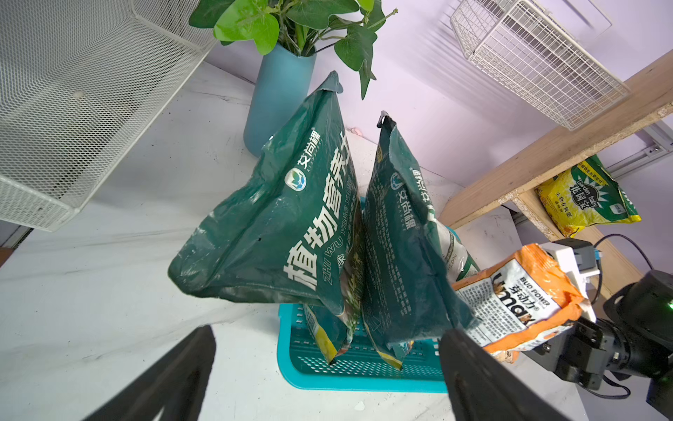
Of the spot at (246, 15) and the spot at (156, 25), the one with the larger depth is the spot at (156, 25).
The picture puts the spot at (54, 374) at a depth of 10 in.
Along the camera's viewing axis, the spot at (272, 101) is 15 in out.
